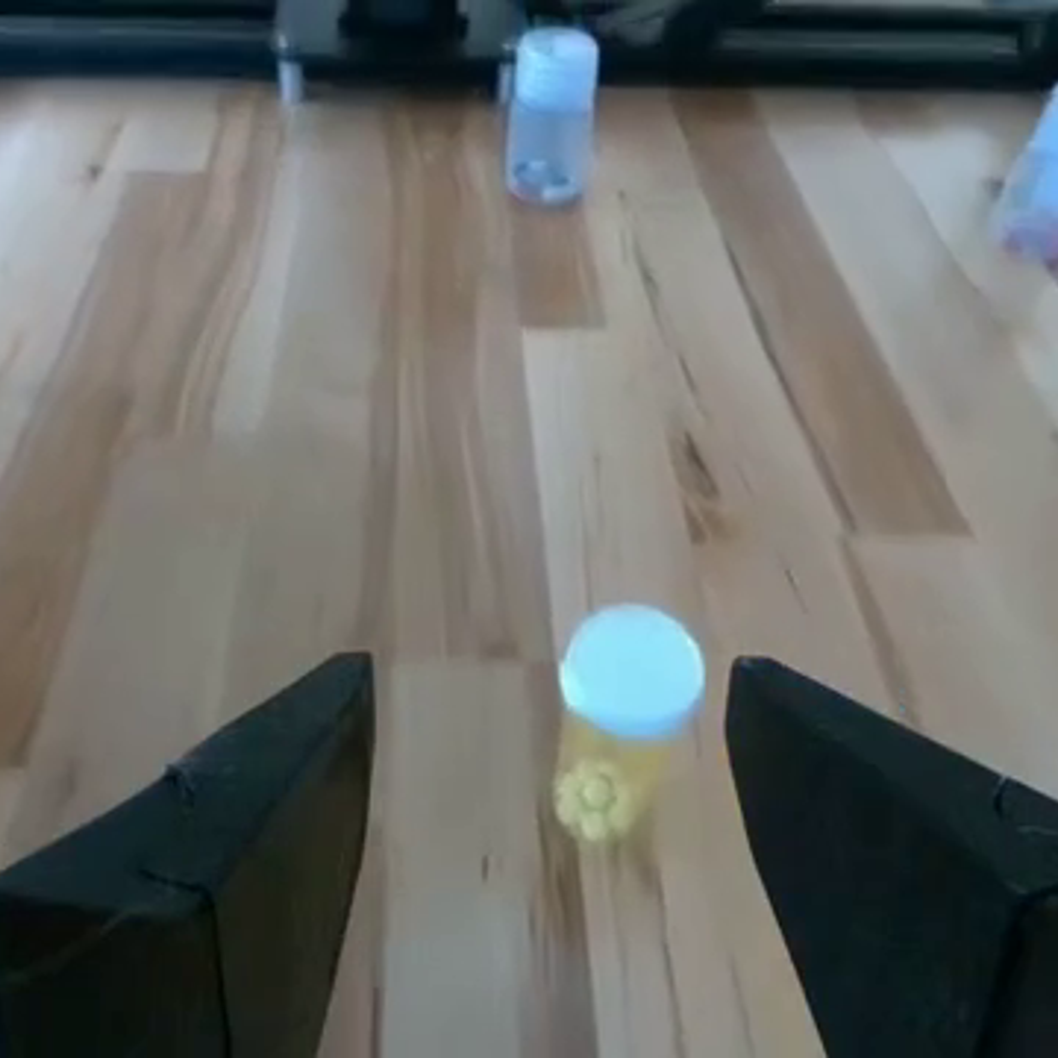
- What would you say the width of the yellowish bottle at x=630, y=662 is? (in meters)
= 0.023
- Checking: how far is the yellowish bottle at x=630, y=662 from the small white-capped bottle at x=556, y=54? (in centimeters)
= 28.4
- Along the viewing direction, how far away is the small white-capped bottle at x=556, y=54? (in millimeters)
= 372
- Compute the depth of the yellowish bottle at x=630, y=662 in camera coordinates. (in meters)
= 0.184
